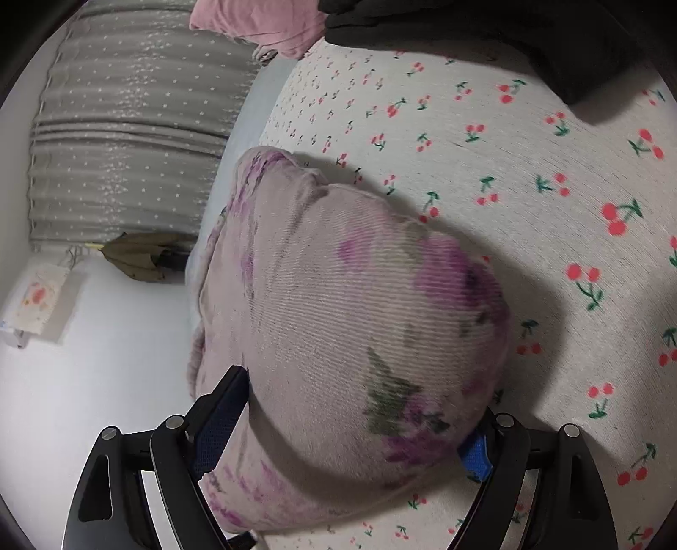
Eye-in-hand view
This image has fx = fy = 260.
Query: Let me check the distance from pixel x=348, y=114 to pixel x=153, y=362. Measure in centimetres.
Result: approximately 206.4 centimetres
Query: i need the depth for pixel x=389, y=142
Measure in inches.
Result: approximately 5.8 inches
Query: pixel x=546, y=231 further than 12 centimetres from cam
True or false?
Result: false
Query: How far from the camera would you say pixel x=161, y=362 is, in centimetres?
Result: approximately 159.5 centimetres
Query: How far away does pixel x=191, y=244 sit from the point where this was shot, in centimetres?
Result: approximately 234.9 centimetres
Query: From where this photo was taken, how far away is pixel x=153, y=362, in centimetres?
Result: approximately 155.7 centimetres
